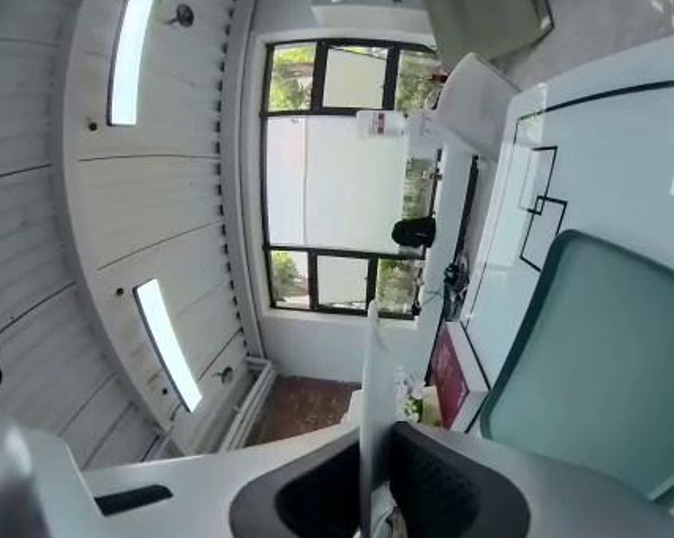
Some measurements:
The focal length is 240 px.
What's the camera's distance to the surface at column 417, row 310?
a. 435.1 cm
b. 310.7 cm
b
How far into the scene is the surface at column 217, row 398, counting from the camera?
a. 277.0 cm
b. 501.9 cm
a
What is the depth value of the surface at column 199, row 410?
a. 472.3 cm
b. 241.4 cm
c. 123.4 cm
b
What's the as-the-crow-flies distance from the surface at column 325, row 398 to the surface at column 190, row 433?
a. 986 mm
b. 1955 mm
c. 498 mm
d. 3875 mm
b
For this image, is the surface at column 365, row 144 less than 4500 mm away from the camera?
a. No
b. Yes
b
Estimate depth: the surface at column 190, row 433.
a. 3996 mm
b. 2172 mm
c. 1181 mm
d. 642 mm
b
